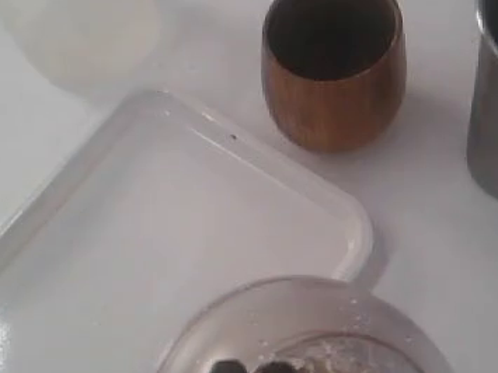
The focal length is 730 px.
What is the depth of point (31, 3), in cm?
38.5
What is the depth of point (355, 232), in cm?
37.4
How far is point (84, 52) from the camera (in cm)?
42.6
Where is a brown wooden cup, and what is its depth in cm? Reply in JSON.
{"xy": [333, 31], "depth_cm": 37.3}
